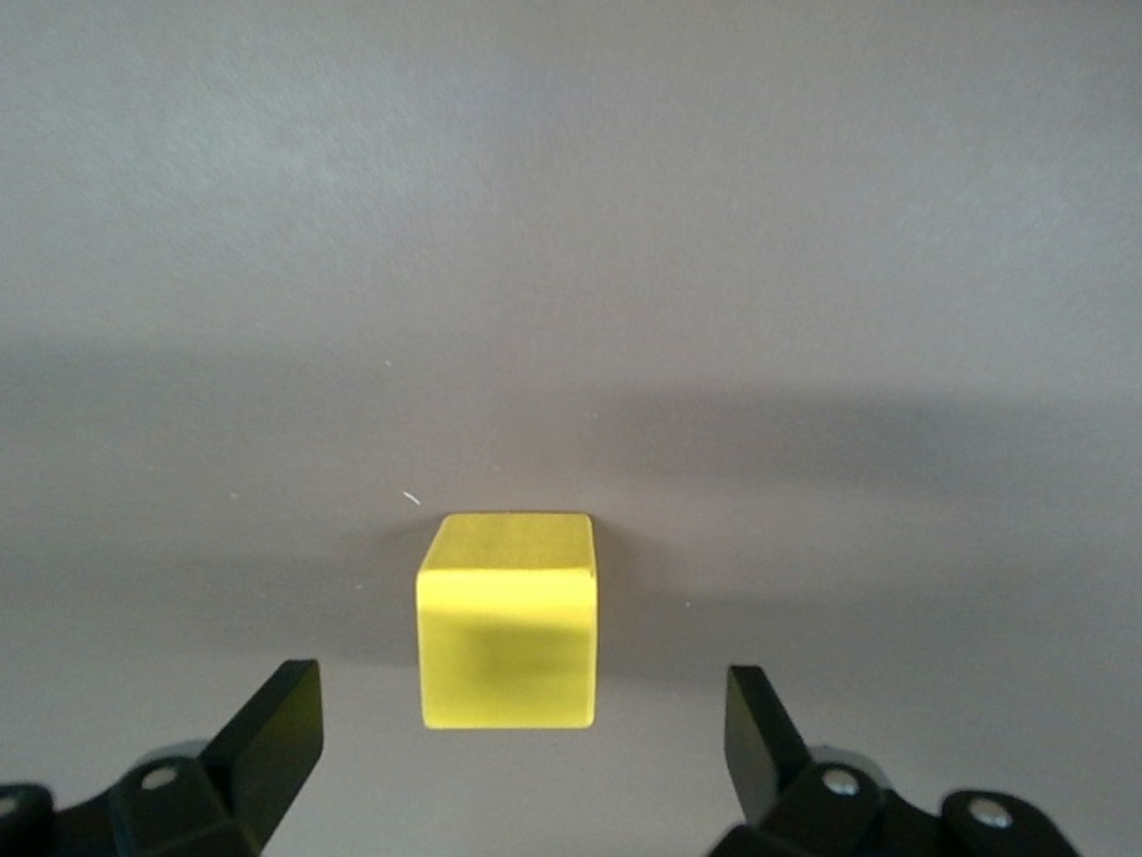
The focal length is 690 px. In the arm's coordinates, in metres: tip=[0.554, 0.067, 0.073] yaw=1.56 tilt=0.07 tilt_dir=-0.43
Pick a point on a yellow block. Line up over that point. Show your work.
Yellow block: at (505, 581)
Where the gripper would land: (538, 630)
Offset right in the image ≈ -0.008 m
Offset up in the image ≈ 0.013 m
Image right, in the arm's axes = (cos(yaw), sin(yaw)) = (cos(1.56), sin(1.56)) = (0.011, 1.000)
Image up, in the arm's axes = (-sin(yaw), cos(yaw)) = (-1.000, 0.011)
Move = offset right · image right + offset up · image up = -0.008 · (0.011, 1.000) + 0.013 · (-1.000, 0.011) = (-0.013, -0.008) m
Goal = tip + move = (0.554, 0.067) + (-0.013, -0.008) = (0.541, 0.059) m
Length of the move = √((-0.013)² + (-0.008)²) = 0.015 m
Lined up before moving (within 0.02 m)? 0.015 < 0.02, so yes
